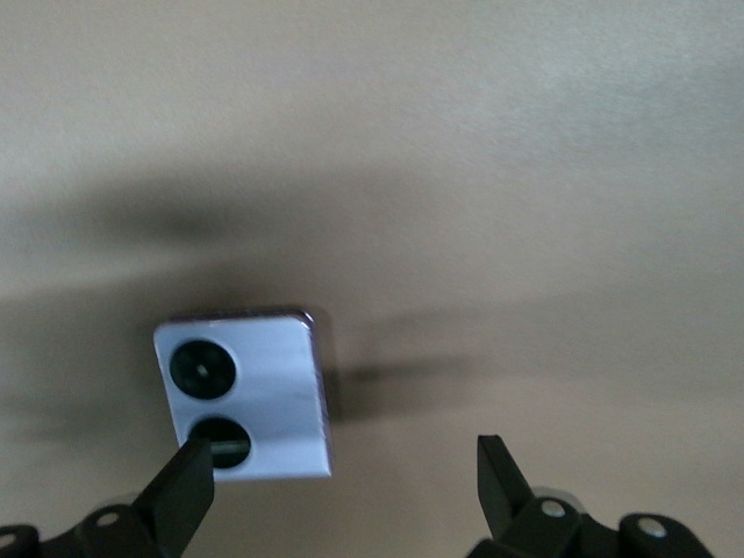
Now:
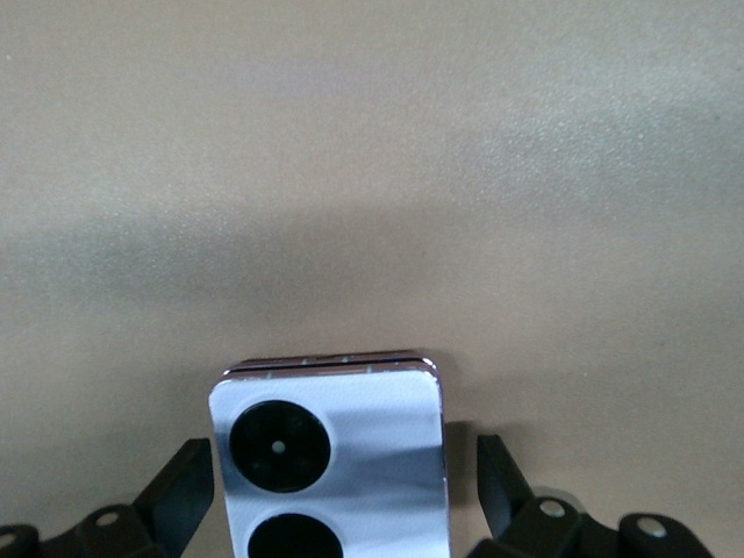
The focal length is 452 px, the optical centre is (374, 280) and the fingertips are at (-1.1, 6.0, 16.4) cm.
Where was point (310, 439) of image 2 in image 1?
[222, 365]
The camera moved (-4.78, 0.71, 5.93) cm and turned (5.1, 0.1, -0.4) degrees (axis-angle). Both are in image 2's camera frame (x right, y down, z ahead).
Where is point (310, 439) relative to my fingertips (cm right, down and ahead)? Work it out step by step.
Match in image 1: (222, 365)
Lens distortion: small
Without the rotation = (222, 365) rotated by (-5.1, -0.1, 0.4) degrees = (217, 406)
Disparity in x = 217 - 310 = -93 px
Pixels from centre = 217 - 374 = -157 px
Depth = (focal length × move right - pixels from centre × move ahead) / disparity = (452 × (-4.78) - (-157) × 5.93) / (-93) = (-2160.56 - (-931.01)) / (-93) = -1229.55 / (-93) = 13.2 cm
Right of the camera = (x - centre x) × depth / focal length = (310 - 374) × 13.2 / 452 = -1.9 cm
Down from the camera = (y - centre y) × depth / focal length = (439 - 280) × 13.2 / 452 = 4.6 cm
From the fingertips = (right, down, depth) - fingertips = (-1.9, 4.6, 13.2) - (-1.1, 6.0, 16.4) = (-0.8, -1.4, -3.2) cm
If I closed now, would that point be between the fingertips? maybe
